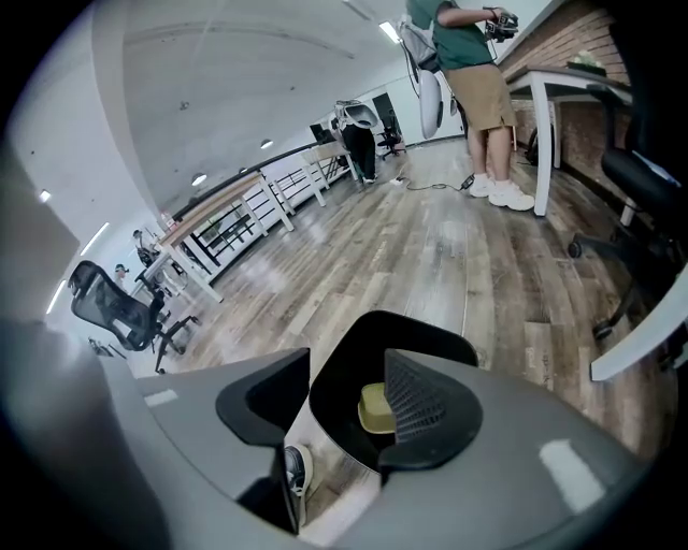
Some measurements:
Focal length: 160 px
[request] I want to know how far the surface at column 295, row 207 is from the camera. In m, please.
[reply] 2.869 m
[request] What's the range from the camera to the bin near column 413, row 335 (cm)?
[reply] 27.9 cm
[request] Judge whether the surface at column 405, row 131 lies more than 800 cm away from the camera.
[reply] no
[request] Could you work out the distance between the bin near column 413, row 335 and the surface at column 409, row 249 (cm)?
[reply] 61.1 cm
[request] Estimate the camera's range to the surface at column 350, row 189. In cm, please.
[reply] 231.0 cm
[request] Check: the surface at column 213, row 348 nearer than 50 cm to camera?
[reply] no
